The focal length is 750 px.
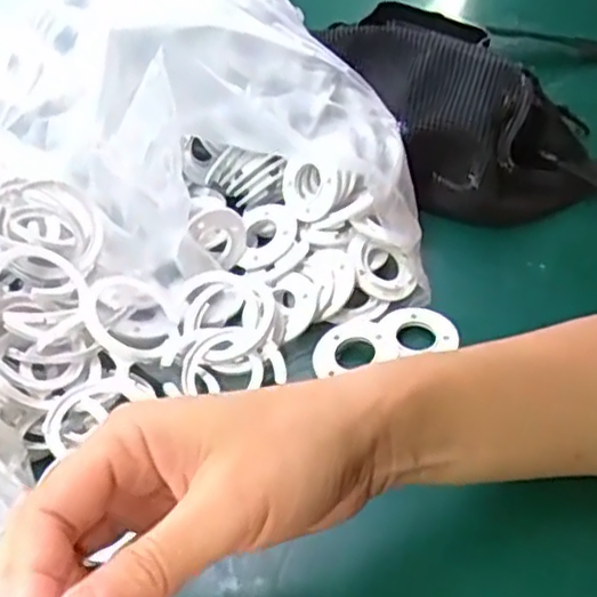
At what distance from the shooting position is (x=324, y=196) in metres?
0.44

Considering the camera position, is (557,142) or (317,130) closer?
(317,130)

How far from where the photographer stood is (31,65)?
1.631 ft

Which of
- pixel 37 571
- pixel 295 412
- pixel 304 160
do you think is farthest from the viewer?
pixel 304 160

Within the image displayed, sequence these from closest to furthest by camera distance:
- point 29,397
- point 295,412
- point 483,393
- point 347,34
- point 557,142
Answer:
point 295,412 → point 483,393 → point 29,397 → point 557,142 → point 347,34

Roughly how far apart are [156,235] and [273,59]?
0.13 metres

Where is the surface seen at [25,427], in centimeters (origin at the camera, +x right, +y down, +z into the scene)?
(-12.7, 6.0, 35.6)

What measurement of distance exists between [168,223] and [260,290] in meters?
0.06

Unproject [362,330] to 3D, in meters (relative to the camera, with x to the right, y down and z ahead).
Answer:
(0.035, 0.017, 0.402)

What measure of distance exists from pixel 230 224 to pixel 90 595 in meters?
0.26

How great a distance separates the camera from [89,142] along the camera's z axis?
0.43 metres

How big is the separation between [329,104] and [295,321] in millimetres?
135

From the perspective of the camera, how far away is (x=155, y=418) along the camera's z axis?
24.1 centimetres

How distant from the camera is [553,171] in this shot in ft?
1.63

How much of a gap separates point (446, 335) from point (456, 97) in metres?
0.19

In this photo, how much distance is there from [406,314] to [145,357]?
0.469 ft

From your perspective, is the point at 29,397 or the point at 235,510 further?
the point at 29,397

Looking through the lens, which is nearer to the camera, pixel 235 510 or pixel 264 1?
pixel 235 510

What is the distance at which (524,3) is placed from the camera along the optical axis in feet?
3.06

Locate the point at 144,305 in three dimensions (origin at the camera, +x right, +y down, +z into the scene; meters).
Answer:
(-0.083, 0.004, 0.409)

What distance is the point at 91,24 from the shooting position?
19.41 inches

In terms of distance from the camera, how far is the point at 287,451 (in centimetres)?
23.2

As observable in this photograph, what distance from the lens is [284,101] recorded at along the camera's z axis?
1.501 feet
